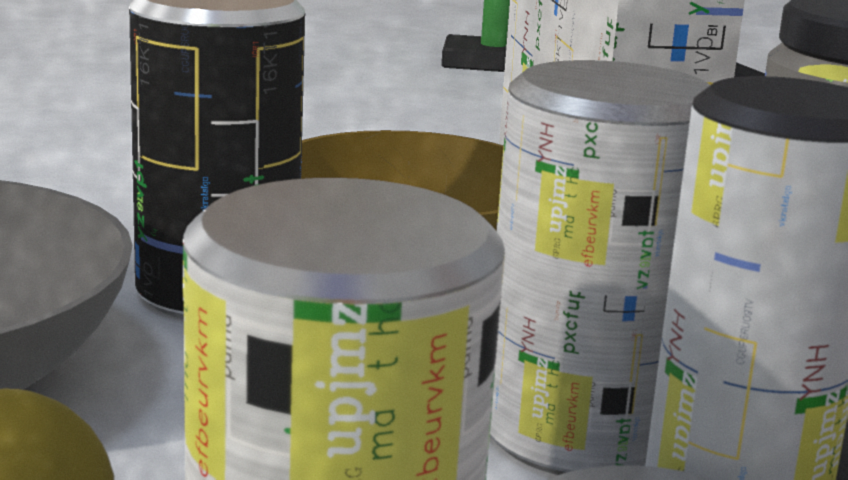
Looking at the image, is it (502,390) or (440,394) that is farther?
(502,390)

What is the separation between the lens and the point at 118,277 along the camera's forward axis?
0.429 meters

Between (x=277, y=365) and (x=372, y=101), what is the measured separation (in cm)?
58.8

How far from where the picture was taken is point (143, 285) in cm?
51.9

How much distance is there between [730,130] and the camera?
0.329m

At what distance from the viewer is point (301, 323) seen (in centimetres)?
27.3

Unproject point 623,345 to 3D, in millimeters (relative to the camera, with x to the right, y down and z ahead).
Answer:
(60, 32, 397)

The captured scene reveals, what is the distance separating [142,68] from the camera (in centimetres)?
48.7

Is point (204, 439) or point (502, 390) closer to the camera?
point (204, 439)

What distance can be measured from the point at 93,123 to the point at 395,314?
0.536 m

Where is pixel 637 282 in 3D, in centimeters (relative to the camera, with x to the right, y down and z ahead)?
(6.3, 1.3, 39.0)

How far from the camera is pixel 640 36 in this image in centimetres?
54.5

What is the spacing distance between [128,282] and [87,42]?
0.473 metres

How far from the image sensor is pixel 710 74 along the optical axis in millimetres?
556

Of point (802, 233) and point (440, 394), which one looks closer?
point (440, 394)

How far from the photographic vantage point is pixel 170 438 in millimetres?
426

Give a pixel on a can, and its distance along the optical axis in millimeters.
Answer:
[207,119], 482 millimeters

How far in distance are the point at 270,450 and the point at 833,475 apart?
16.8 cm
